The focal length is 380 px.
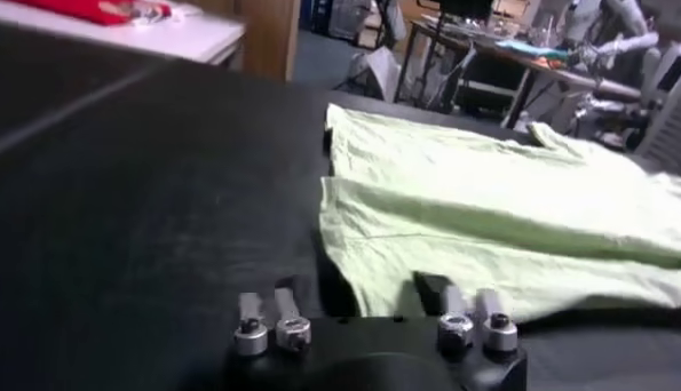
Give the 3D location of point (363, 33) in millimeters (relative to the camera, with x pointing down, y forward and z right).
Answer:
(-2493, 5760, 355)

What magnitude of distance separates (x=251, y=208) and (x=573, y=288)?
23.9 cm

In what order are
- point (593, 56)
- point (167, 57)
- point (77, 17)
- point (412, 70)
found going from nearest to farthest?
1. point (167, 57)
2. point (77, 17)
3. point (593, 56)
4. point (412, 70)

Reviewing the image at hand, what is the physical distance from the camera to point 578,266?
0.934 ft

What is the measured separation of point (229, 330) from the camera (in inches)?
7.64

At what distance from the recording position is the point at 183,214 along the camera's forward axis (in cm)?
26.5

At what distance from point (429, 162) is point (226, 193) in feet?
0.74

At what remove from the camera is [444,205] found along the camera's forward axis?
30.7 centimetres

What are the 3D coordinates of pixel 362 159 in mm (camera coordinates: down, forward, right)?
(-37, 384, 22)

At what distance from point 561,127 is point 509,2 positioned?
5.67 metres

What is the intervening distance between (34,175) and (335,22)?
6295 mm

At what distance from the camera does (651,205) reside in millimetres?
442

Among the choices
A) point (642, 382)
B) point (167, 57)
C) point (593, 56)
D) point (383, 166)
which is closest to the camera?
point (642, 382)

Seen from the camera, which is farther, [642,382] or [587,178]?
[587,178]

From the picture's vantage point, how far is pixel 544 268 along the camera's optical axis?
0.28 meters

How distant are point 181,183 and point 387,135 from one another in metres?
0.25

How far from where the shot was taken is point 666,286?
0.930 ft

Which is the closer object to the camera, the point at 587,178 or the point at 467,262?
the point at 467,262

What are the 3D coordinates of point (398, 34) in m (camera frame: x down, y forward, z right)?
(-1.560, 3.621, 0.568)

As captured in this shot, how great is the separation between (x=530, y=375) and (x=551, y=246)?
136 millimetres

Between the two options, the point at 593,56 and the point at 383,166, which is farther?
the point at 593,56

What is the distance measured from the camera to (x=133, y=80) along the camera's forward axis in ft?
1.49

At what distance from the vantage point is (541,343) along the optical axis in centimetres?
22.8
